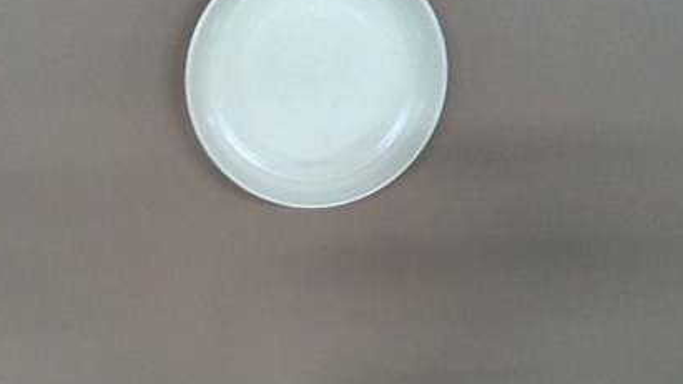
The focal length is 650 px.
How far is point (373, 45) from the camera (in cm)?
49.7
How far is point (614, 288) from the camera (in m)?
0.575
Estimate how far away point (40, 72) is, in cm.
50.3
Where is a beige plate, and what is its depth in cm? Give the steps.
Location: (316, 75)
Endpoints: (185, 76), (447, 76)
Size in the image = 447 - 185 = 262 px
True size: about 20.0 cm
Distance from the camera = focal length * true size / size in the image = 650 * 20.0 / 262 = 49.6 cm
